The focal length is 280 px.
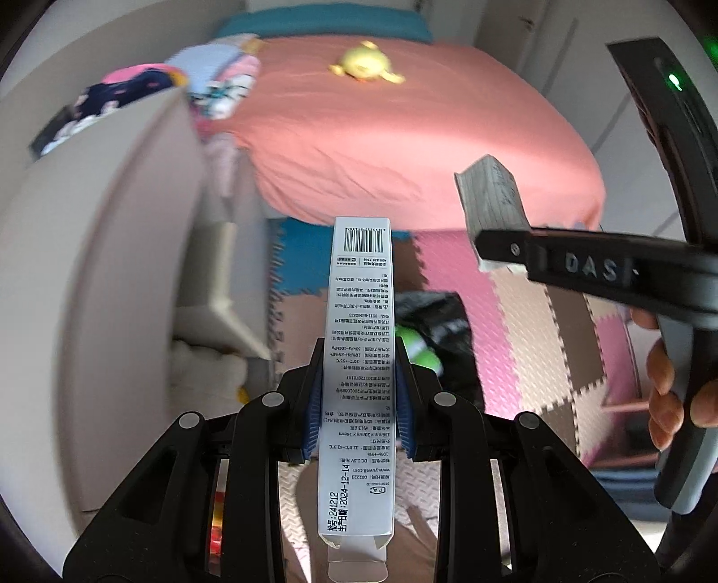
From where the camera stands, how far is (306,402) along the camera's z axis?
76mm

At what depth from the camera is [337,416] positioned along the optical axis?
9.3 centimetres

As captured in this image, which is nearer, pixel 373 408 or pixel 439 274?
pixel 373 408

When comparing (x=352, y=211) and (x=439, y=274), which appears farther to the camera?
(x=439, y=274)

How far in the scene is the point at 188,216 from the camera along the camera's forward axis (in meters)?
0.34

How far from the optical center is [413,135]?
0.71 metres

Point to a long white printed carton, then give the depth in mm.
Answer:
(361,350), 106 mm

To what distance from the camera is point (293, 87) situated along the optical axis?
2.448 ft

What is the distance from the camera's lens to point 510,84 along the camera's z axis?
1.03 meters

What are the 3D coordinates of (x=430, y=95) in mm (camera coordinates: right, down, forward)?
(256, -704, 813)

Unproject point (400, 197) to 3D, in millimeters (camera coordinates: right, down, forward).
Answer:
(134, -296, 878)

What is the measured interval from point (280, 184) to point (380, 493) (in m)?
0.83

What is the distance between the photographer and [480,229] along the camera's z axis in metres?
0.15

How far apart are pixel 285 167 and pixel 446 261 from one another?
67.4cm

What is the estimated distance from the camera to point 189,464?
0.151 feet

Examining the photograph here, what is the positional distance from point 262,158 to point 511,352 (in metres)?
1.04

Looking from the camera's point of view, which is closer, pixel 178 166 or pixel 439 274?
pixel 178 166

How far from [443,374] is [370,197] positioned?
59.2 cm
